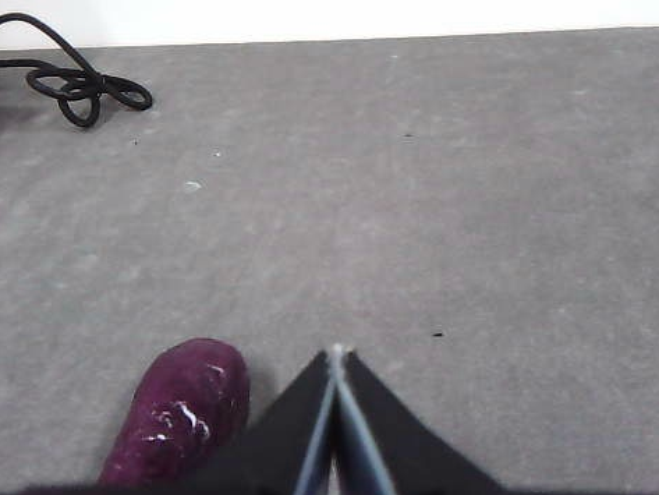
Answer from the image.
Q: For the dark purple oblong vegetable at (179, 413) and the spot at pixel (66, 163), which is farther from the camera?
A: spot at pixel (66, 163)
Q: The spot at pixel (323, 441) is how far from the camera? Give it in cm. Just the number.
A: 10.6
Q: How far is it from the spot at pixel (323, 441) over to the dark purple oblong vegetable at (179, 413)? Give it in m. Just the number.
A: 0.131
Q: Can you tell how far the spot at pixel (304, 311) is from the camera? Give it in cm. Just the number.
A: 33.2
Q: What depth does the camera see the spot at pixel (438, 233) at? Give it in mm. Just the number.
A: 388
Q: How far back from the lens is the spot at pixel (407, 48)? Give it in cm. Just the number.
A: 71.6
